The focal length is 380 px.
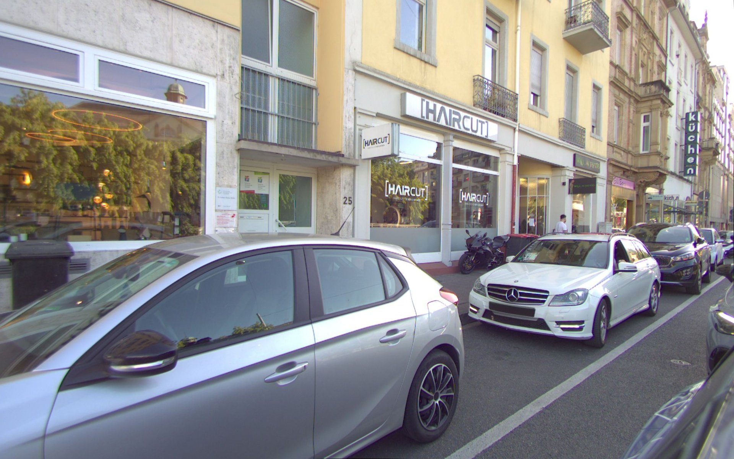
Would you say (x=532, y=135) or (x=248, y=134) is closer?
(x=248, y=134)

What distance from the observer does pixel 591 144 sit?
16.6 m

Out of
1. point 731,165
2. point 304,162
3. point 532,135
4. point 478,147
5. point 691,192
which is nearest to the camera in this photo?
point 304,162

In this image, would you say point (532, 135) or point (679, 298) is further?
point (532, 135)

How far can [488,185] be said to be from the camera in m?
12.1

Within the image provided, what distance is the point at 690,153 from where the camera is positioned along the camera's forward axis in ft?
95.4

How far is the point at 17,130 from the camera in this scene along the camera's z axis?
11.8 metres

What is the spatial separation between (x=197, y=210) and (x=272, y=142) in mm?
1972

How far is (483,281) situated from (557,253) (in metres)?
2.06

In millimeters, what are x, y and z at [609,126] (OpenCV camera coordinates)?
(11789, -4533, 18077)

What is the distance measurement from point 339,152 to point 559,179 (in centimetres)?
1157

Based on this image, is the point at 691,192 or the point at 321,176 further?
the point at 691,192

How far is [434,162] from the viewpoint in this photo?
9.99m

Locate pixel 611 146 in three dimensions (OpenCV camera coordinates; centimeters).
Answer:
(1209, -367, 1838)

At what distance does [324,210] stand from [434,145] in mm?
3861

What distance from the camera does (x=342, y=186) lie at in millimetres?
7718

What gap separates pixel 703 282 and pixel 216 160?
425 inches

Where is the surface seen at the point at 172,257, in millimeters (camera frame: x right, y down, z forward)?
(-934, 152, 1869)

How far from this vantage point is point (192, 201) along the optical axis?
7122 mm

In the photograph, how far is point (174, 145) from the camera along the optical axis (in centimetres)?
803

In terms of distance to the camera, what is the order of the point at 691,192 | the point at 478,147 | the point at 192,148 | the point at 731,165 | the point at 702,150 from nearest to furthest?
1. the point at 192,148
2. the point at 478,147
3. the point at 691,192
4. the point at 702,150
5. the point at 731,165

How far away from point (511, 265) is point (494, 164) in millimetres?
6693

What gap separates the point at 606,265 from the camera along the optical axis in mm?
5403
